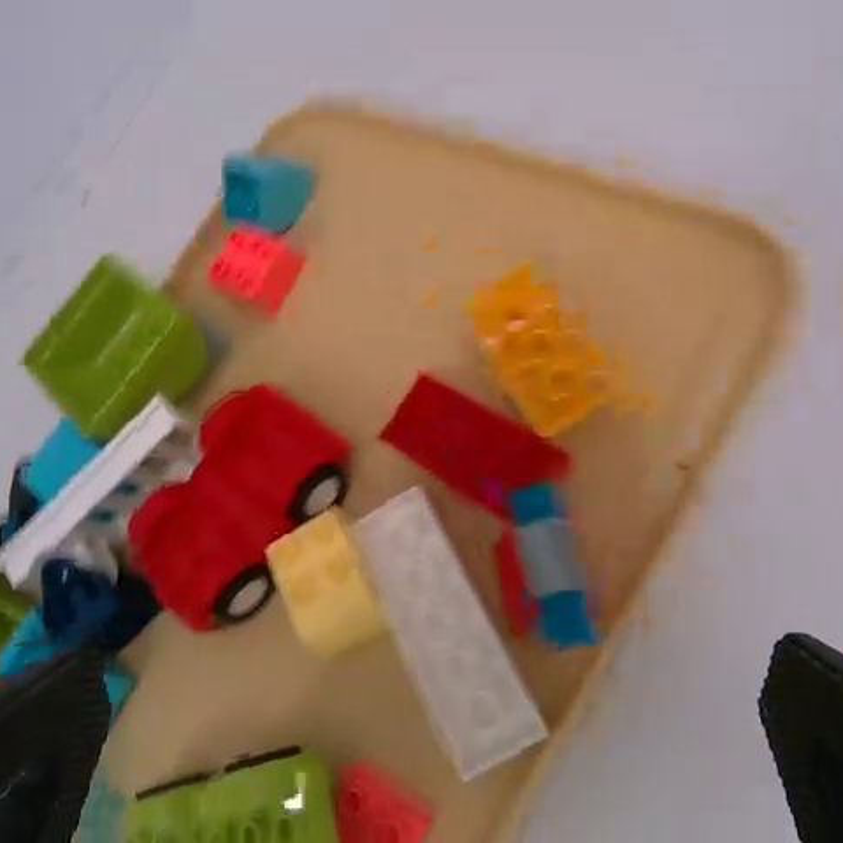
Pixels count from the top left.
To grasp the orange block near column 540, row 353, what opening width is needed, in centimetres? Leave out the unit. 3.9
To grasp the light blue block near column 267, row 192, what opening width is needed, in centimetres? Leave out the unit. 4.3
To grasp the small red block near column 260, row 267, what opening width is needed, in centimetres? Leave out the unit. 3.7
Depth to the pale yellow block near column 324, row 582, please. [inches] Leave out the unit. 9.8
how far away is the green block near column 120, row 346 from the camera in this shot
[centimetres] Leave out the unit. 30.2
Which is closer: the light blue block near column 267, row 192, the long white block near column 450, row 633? long white block
